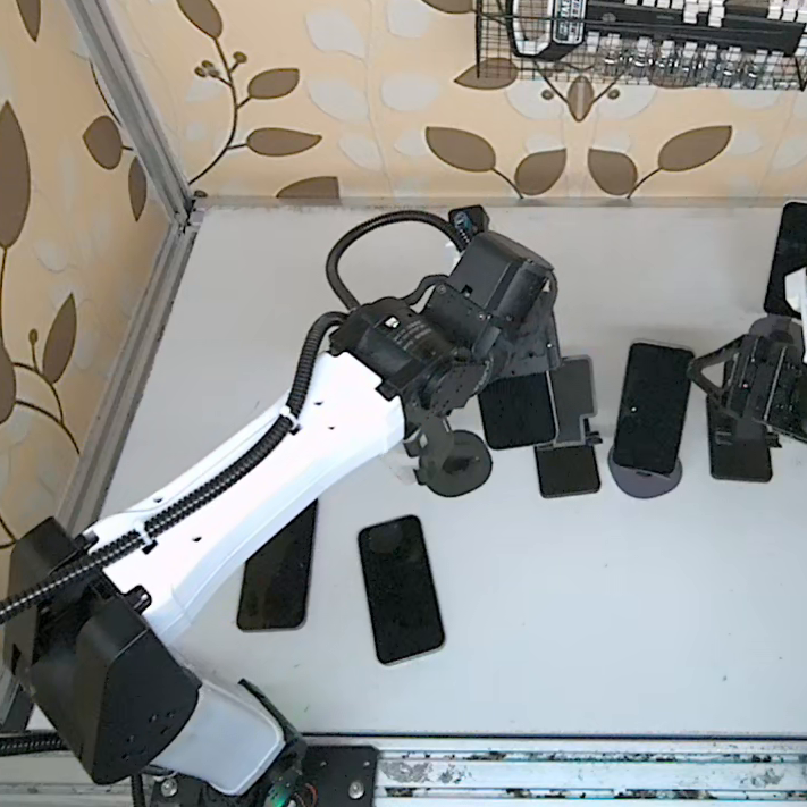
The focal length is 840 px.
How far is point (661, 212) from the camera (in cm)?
121.7
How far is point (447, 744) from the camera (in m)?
0.783
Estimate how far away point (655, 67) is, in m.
0.904
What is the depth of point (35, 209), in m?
0.930
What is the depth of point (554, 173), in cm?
123.1
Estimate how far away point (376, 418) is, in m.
0.502
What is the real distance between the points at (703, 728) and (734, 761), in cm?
3.9
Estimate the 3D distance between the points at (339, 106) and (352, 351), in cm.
68.7
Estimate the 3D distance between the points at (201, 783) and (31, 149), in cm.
67.0
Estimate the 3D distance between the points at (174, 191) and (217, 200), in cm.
6.2
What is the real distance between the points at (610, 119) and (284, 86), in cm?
44.5
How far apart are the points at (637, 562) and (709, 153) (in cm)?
58.9
